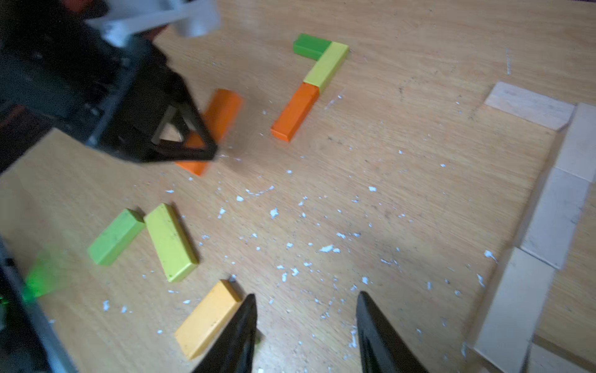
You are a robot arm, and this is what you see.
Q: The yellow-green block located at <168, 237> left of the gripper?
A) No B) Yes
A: B
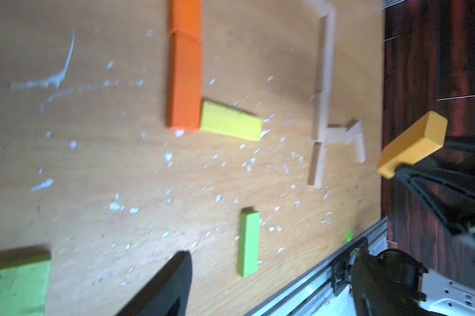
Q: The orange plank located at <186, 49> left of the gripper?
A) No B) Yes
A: B
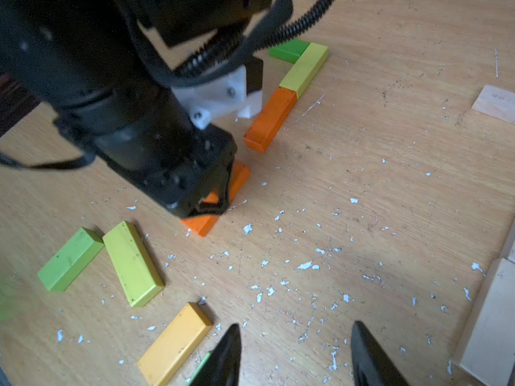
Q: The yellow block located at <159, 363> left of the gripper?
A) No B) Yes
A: B
